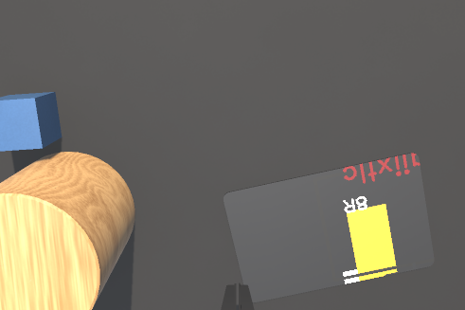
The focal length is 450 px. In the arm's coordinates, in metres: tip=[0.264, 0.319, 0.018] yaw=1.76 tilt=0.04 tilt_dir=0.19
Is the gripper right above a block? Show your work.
Block: pixel (23, 121)
Going straight down, the gripper lands at: (236, 243)
Gap right in the picture ~ -0.080 m
Gap up in the picture ~ 0.059 m
Picture right, in the arm's axes = (cos(yaw), sin(yaw)) = (cos(1.76), sin(1.76)) = (-0.188, 0.982)
Picture up, in the arm's axes = (-sin(yaw), cos(yaw)) = (-0.982, -0.188)
Move = gap right * picture right + gap up * picture up = -0.080 * (-0.188, 0.982) + 0.059 * (-0.982, -0.188) = (-0.043, -0.090) m
Target = tip + move = (0.264, 0.319) + (-0.043, -0.090) = (0.221, 0.229) m
Distance to move = sqrt((-0.043)**2 + (-0.090)**2) = 0.100 m
Lined up (within 0.02 m)? 0.100 >= 0.02, so no
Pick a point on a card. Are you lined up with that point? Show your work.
Card: pixel (330, 227)
Going straight down, the gripper lands at: (236, 243)
Gap right in the picture ~ 0.041 m
Gap up in the picture ~ 0.007 m
Picture right, in the arm's axes = (cos(yaw), sin(yaw)) = (cos(1.76), sin(1.76)) = (-0.188, 0.982)
Picture up, in the arm's axes = (-sin(yaw), cos(yaw)) = (-0.982, -0.188)
Move = gap right * picture right + gap up * picture up = 0.041 * (-0.188, 0.982) + 0.007 * (-0.982, -0.188) = (-0.015, 0.039) m
Target = tip + move = (0.264, 0.319) + (-0.015, 0.039) = (0.249, 0.358) m
Distance to move = sqrt((-0.015)**2 + 0.039**2) = 0.042 m
Lined up (within 0.02 m)? 0.042 >= 0.02, so no
